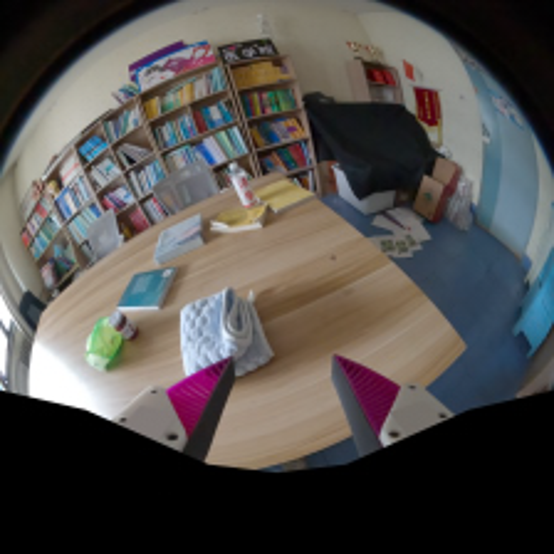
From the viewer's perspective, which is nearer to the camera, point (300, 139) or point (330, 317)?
point (330, 317)

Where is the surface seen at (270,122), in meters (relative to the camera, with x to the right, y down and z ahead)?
(-0.063, -1.471, 1.681)

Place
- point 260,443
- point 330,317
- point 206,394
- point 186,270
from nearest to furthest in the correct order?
point 206,394, point 260,443, point 330,317, point 186,270

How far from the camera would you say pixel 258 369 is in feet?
1.30

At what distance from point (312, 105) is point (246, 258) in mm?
1898

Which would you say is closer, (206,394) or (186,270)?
(206,394)

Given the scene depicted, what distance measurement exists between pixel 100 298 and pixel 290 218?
0.92m

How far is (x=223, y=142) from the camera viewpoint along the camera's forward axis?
164.9 cm

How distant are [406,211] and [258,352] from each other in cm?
198.6

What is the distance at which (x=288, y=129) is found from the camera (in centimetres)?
176.6

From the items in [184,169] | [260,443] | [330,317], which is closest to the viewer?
[260,443]

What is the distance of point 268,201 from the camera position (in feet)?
2.76

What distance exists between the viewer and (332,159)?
75.54 inches

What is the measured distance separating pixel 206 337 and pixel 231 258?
1.020 feet

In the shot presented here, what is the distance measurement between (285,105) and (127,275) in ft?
6.46

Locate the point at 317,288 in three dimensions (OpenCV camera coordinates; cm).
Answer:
(9.5, 2.7, 50.3)

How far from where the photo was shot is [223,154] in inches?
68.21

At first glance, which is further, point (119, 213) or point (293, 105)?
point (119, 213)

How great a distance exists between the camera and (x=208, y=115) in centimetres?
147.0

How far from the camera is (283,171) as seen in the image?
2039mm

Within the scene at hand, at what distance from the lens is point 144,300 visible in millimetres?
607

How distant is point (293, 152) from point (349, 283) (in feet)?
6.32

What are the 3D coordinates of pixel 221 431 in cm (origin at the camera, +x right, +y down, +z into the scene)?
(-10.5, 29.0, 31.6)
